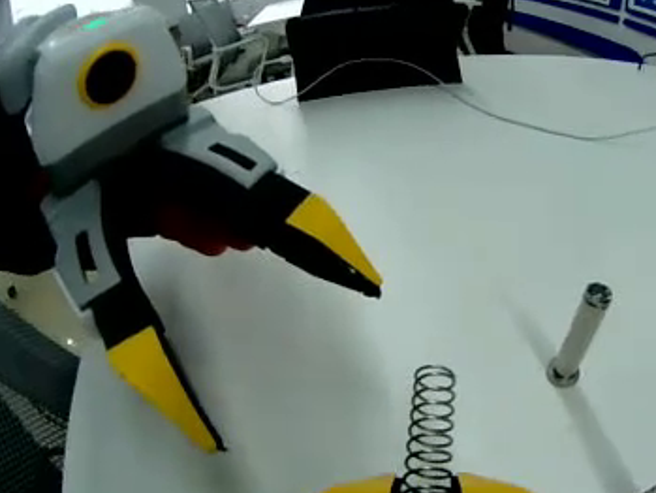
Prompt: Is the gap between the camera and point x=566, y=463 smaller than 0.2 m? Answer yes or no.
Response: yes

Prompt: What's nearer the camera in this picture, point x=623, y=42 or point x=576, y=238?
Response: point x=576, y=238

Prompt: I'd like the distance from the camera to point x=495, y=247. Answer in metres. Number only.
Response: 0.234

